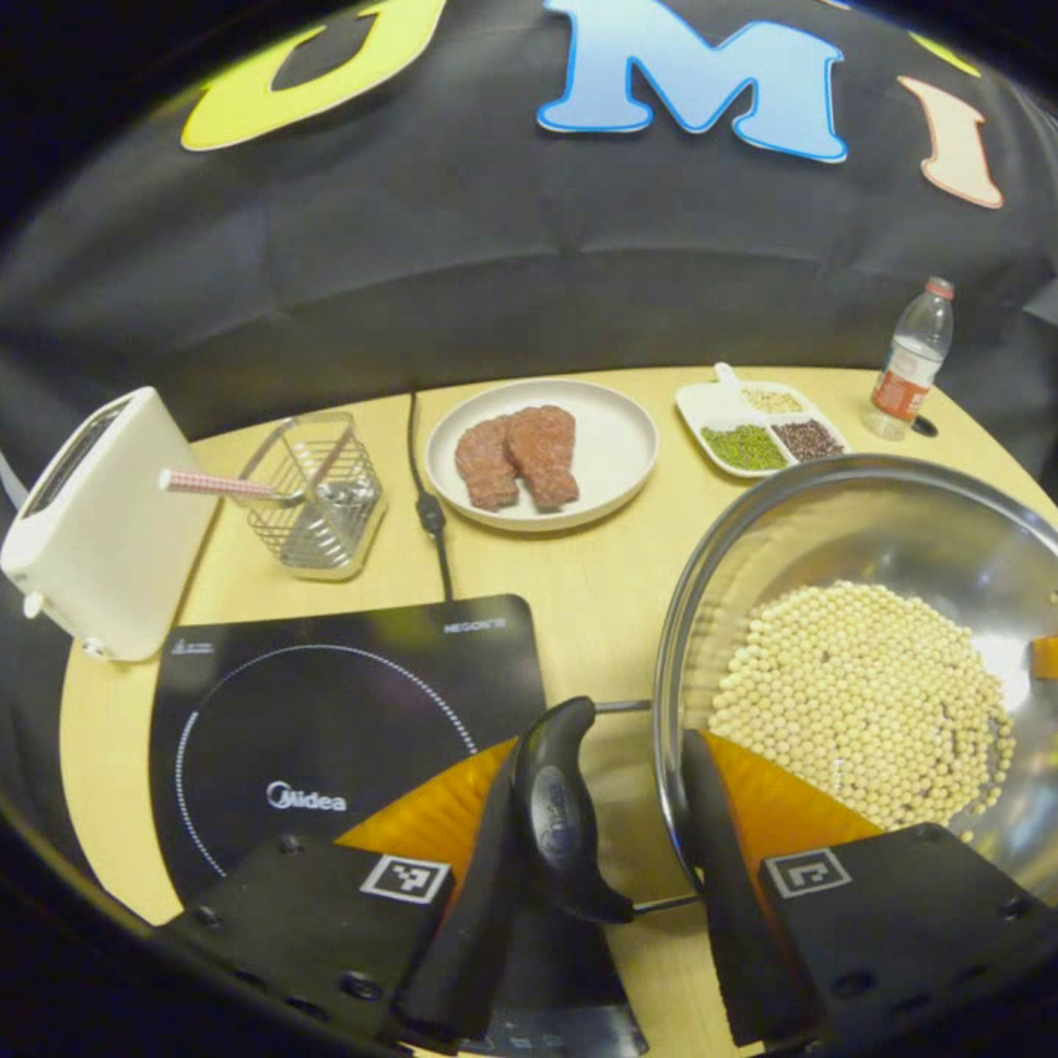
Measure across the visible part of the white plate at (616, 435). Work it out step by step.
Real span ≈ 21.6 cm
Edge pixels: (426, 455), (656, 455)
Span in pixels = 656 - 426 = 230 px
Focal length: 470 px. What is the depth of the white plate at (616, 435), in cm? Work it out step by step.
Distance = focal length * real span / span in pixels = 470 * 21.6 / 230 = 44.1 cm
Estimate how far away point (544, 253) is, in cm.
41.2
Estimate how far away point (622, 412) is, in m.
0.465
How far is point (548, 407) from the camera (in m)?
0.459
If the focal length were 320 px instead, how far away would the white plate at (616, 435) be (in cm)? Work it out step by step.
Distance = focal length * real span / span in pixels = 320 * 21.6 / 230 = 30.1 cm
